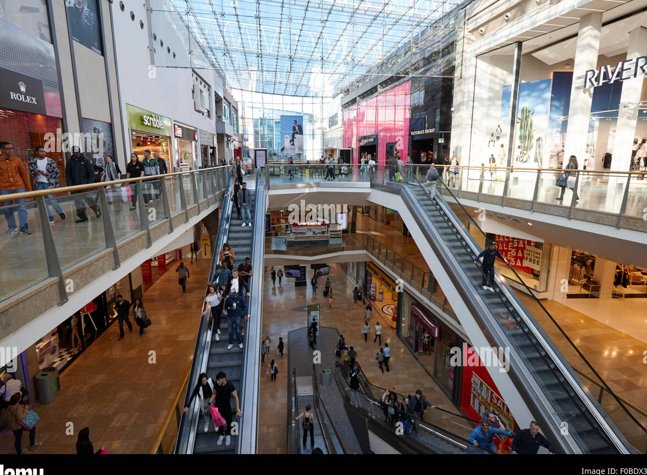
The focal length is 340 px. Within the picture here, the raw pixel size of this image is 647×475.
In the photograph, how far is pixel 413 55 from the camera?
20900 millimetres

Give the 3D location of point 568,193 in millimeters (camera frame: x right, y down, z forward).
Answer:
(5697, -1035, 8141)

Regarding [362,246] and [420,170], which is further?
[362,246]

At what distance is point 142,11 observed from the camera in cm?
1309

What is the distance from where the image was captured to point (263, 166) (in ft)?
45.4

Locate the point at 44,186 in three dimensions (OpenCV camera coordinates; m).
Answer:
(-4.41, -0.80, 5.37)

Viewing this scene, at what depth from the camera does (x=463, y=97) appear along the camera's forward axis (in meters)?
17.8

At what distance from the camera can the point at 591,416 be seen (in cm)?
546

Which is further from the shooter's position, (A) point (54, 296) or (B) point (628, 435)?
(B) point (628, 435)

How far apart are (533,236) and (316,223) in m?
13.8

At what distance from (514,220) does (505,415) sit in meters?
5.62

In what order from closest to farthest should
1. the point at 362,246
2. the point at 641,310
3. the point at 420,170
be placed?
1. the point at 420,170
2. the point at 641,310
3. the point at 362,246

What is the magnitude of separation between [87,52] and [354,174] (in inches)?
408

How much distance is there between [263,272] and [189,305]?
7374 millimetres

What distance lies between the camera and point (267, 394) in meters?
12.6

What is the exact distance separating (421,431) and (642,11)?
1366 centimetres

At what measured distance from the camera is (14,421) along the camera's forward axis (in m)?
6.11

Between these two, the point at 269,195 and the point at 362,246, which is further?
the point at 362,246

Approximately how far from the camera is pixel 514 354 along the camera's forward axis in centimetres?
632

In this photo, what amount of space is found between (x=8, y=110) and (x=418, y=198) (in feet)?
34.3

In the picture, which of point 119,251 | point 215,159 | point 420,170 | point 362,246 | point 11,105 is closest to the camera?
point 119,251

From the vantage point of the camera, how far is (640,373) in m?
9.48

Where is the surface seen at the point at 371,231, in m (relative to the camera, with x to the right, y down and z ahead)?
(3.32, -0.41, 24.11)
